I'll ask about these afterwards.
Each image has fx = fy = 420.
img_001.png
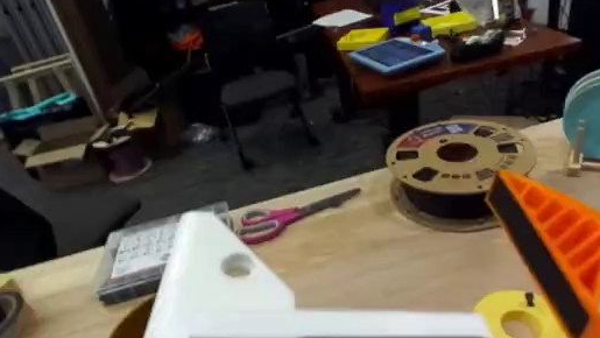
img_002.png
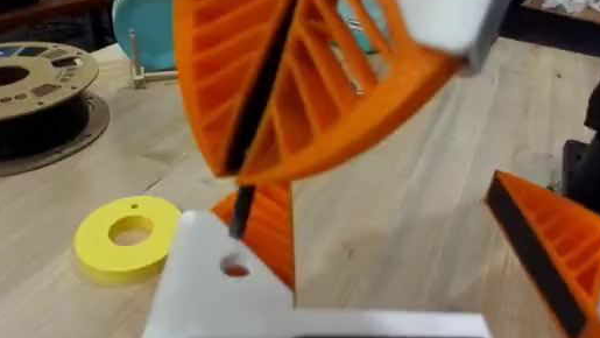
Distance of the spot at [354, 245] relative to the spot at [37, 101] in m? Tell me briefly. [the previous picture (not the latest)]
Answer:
3.40m
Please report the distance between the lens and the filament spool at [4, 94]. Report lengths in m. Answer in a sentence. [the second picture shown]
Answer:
The filament spool at [4, 94] sits about 0.43m away.
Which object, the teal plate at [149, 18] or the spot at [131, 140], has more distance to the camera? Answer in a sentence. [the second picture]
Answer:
The teal plate at [149, 18] is the farther one.
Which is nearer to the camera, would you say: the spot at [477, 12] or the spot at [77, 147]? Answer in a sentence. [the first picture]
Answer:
It's the spot at [477, 12].
